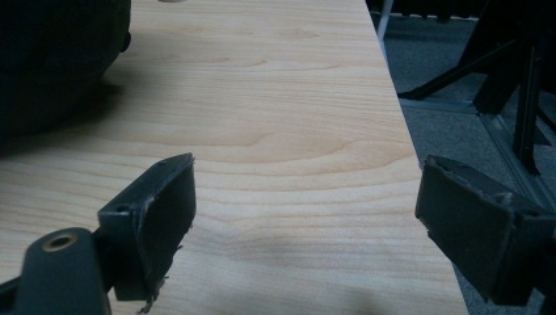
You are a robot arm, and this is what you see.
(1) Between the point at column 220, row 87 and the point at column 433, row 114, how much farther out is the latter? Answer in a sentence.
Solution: Along the optical axis, the point at column 433, row 114 is offset behind the point at column 220, row 87 by 991 mm.
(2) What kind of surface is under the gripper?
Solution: It is a pale tabletop with a wood-grain pattern.
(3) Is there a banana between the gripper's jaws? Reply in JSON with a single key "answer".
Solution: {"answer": "no"}
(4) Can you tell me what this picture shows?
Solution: A gripper's two dark jaws are held open over a light wood-grain table, with a black object at the upper left and dark floor and black legs visible off to the right.
